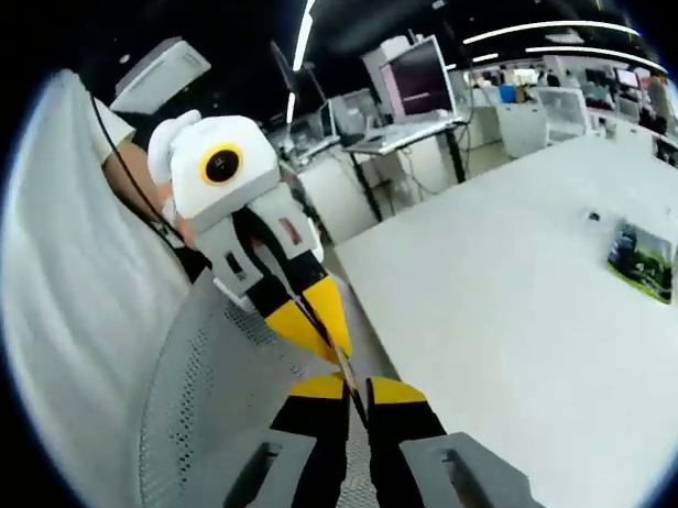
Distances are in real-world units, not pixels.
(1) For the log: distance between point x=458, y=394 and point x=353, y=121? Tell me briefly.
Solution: Just about 488.0 centimeters.
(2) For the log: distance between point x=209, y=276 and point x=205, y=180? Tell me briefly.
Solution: Just about 9.7 centimeters.
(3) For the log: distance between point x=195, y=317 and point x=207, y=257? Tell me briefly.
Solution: Just about 4.8 centimeters.
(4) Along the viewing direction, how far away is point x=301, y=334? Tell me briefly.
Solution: Approximately 12.3 centimeters.
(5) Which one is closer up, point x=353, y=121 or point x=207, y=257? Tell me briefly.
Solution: The closer one is point x=207, y=257.
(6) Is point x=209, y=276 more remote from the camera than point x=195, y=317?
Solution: yes
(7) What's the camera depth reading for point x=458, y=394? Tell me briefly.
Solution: Maybe 14.4 centimeters.
